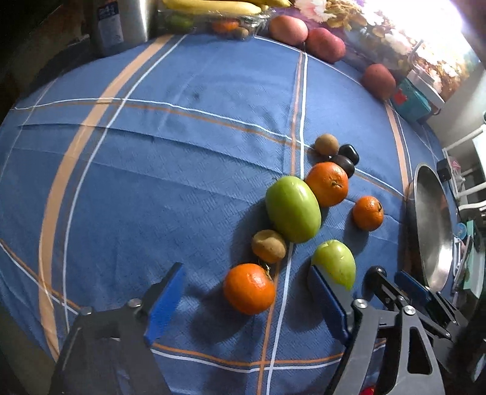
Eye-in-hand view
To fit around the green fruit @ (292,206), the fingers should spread 36 mm.
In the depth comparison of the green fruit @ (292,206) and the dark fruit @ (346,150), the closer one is the green fruit.
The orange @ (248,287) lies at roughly 108 mm from the camera.
